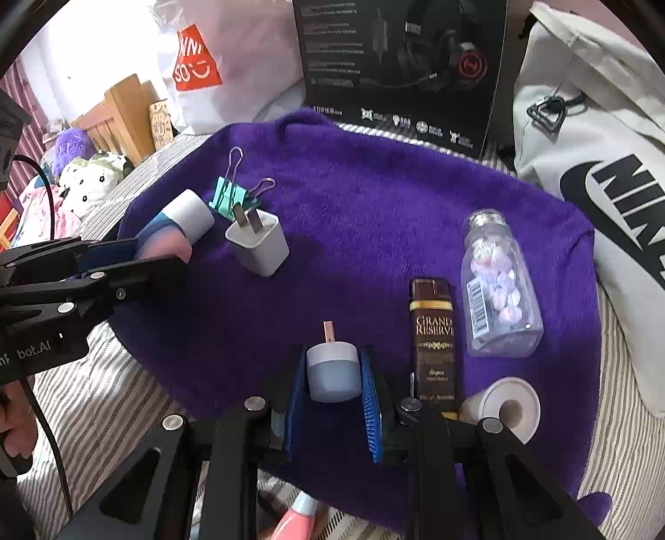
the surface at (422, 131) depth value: 10 in
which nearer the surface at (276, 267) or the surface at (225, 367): the surface at (225, 367)
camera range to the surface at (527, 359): 4 in
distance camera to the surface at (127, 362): 5 in
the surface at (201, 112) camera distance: 11 in
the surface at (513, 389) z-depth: 3 in
